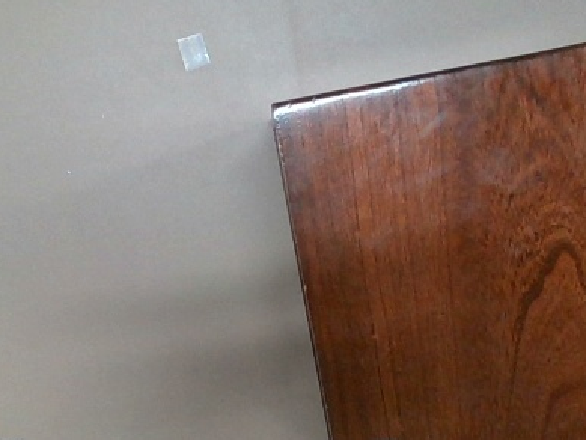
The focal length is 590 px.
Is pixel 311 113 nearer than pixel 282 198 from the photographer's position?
Yes

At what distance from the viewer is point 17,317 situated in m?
0.56

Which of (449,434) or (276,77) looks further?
(276,77)

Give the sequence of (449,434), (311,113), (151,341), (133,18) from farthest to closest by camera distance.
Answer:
1. (151,341)
2. (133,18)
3. (449,434)
4. (311,113)

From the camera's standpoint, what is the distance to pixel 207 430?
1.927 ft

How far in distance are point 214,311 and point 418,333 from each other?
258 millimetres

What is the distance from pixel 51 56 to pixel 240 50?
179 millimetres

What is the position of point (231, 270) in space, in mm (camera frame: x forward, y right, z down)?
(570, -61, 50)

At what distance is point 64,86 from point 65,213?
122mm

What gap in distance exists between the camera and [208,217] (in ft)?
1.85

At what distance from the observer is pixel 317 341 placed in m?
0.36

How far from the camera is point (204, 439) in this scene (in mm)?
588

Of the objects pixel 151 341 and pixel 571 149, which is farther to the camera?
pixel 151 341

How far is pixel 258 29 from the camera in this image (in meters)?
0.55

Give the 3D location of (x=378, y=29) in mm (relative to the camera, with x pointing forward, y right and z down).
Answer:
(552, 78, -175)

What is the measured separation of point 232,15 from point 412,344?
34.4cm

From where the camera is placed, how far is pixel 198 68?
0.55m

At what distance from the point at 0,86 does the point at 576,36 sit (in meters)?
0.54

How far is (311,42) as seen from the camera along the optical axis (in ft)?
1.80

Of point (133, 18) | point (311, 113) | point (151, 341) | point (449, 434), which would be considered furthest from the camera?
point (151, 341)

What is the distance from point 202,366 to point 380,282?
0.925ft

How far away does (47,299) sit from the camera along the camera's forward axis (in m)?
0.56

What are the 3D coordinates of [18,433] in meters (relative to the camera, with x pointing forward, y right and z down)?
(0.577, -0.287, 0.223)
